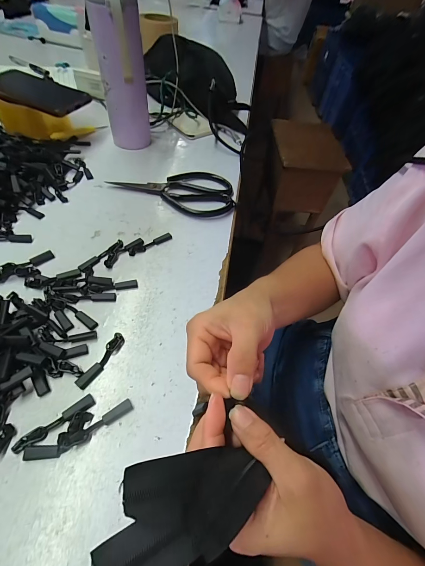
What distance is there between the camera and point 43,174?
1.201 ft

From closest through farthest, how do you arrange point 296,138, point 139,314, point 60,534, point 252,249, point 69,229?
point 60,534 < point 139,314 < point 69,229 < point 252,249 < point 296,138

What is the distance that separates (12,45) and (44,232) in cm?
75.9

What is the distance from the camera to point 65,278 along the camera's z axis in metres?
0.282

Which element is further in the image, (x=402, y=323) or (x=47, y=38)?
(x=47, y=38)

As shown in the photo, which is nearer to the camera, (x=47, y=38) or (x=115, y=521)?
(x=115, y=521)

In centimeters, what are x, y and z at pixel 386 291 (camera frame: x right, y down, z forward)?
(15.1, 0.7, 22.7)

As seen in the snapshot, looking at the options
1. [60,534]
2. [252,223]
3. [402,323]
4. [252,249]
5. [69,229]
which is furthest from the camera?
[252,223]

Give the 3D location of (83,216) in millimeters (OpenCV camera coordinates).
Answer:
(-171, -89, 348)

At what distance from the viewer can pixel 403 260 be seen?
22.0cm

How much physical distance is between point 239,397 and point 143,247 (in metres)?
0.214

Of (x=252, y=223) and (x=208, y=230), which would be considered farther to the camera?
(x=252, y=223)

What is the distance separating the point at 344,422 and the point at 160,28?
948 mm

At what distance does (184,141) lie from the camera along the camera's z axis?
479mm

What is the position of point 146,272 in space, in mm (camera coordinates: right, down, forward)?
(-77, -13, 305)

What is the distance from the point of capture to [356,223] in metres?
0.302

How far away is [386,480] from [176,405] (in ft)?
0.569

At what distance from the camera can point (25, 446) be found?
0.642 feet

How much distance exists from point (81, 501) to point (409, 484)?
0.759 ft

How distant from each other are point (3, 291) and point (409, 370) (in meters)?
0.376

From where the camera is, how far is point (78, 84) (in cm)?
53.1

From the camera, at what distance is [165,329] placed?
26.6 centimetres

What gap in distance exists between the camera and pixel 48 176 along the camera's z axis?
14.55 inches
